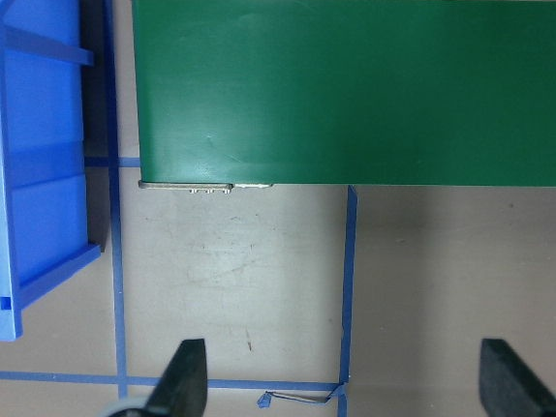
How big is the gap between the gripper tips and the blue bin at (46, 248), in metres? About 0.327 m.
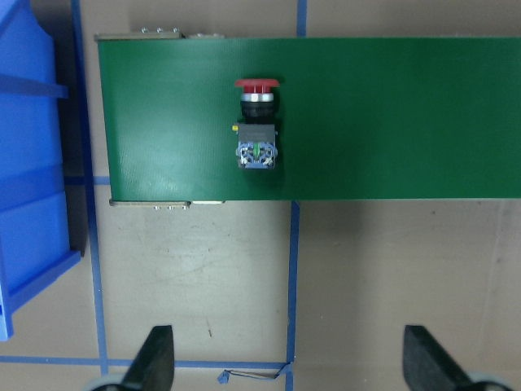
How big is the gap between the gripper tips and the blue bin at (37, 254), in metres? About 0.329 m.
